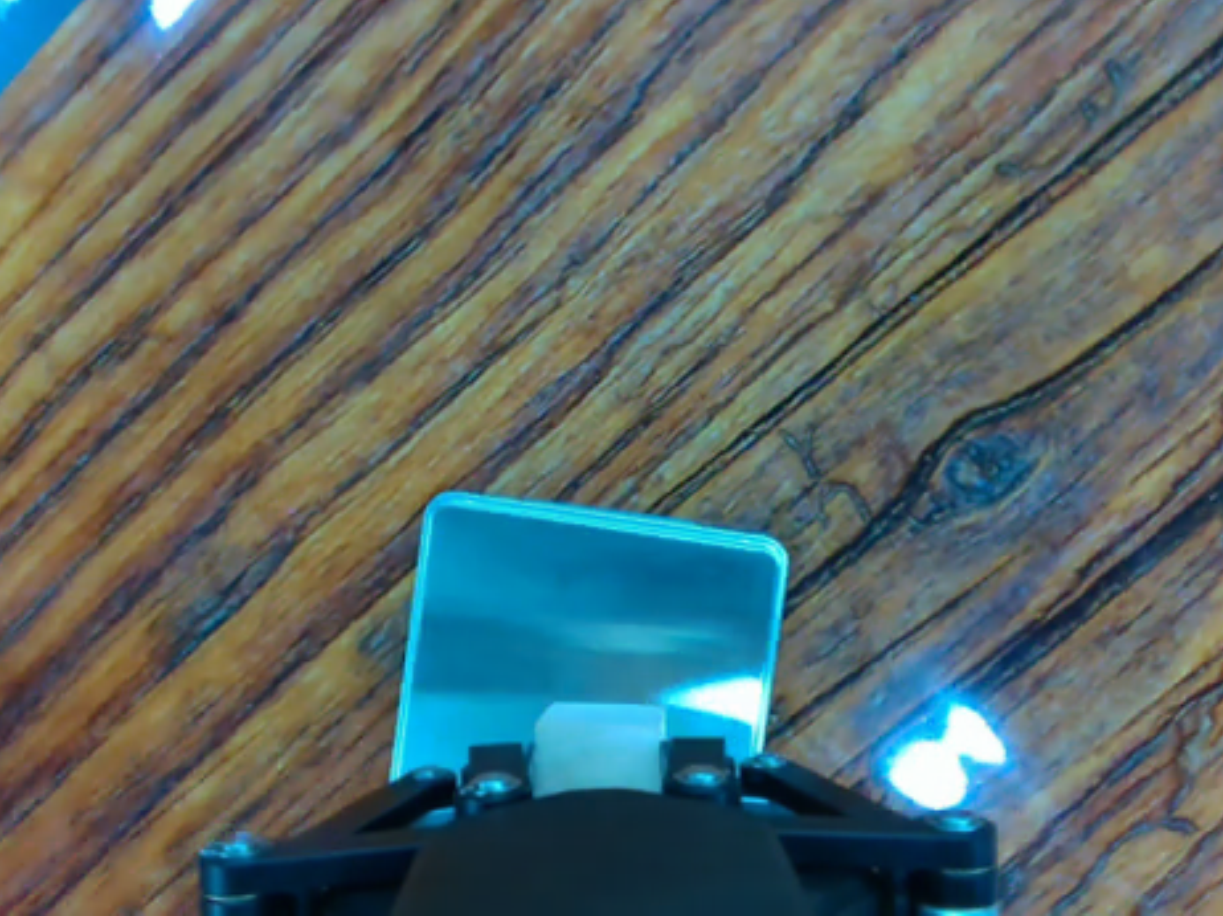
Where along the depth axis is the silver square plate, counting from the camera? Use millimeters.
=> Roughly 341 millimetres from the viewpoint.
